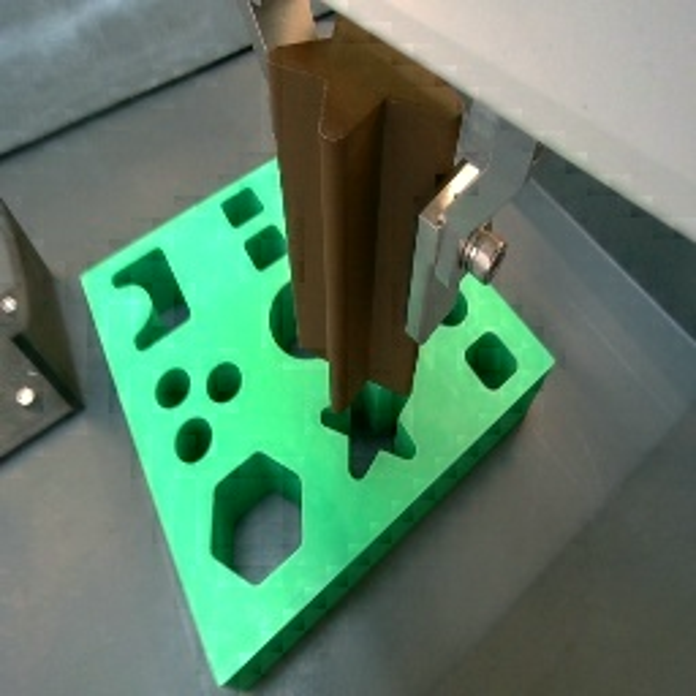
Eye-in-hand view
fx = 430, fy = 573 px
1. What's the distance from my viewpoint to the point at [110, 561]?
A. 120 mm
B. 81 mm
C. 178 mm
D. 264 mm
D
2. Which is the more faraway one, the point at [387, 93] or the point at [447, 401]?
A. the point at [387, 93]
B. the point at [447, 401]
B
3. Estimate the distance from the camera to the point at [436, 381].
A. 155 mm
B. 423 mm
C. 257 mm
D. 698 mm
C
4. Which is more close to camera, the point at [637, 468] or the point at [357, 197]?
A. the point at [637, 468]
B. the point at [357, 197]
B
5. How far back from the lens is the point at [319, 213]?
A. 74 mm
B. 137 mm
B
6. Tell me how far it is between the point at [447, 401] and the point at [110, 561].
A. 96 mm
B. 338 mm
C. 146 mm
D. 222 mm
D
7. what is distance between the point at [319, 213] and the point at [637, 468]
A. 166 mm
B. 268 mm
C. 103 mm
B
